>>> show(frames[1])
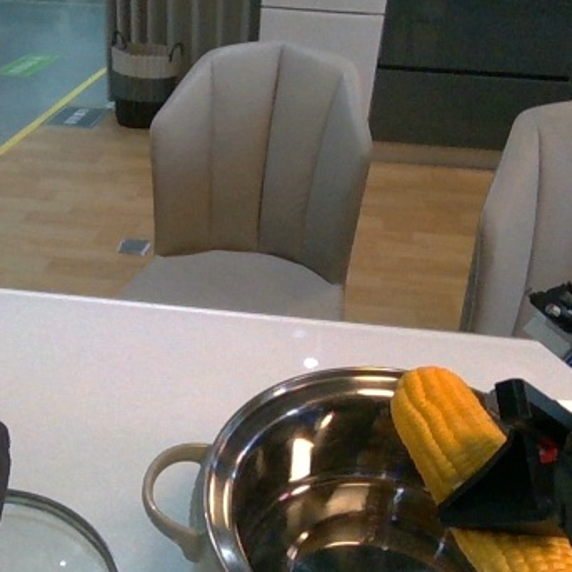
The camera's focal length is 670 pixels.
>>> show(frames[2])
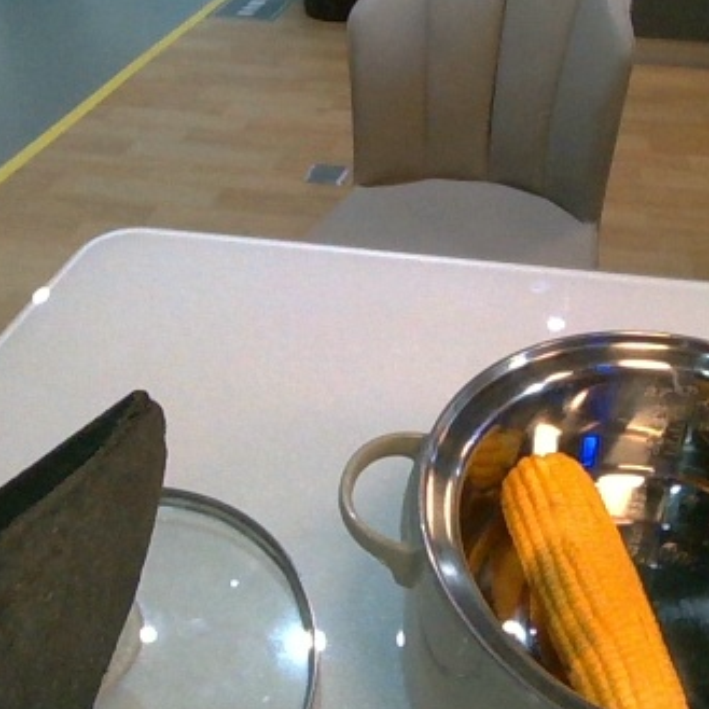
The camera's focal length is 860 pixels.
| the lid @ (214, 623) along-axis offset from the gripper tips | 9.1 in |
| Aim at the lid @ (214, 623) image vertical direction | down |
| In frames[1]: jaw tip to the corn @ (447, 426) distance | 9.8 in |
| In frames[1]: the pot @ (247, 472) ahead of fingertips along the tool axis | 9.1 in |
